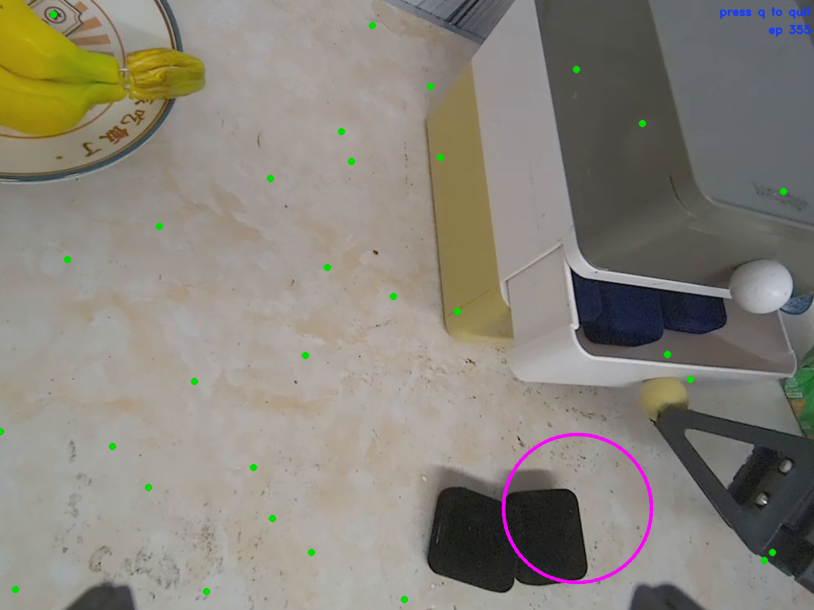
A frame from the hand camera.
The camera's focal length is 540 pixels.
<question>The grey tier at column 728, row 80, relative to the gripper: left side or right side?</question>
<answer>Right.</answer>
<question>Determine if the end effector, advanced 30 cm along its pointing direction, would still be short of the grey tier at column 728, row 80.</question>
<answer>No.</answer>
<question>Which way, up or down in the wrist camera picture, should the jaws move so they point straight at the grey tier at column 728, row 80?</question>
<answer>Up.</answer>
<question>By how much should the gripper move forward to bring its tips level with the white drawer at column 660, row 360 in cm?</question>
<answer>22.5 cm.</answer>
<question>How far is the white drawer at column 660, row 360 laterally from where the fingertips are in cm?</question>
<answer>Right 18.9 cm.</answer>
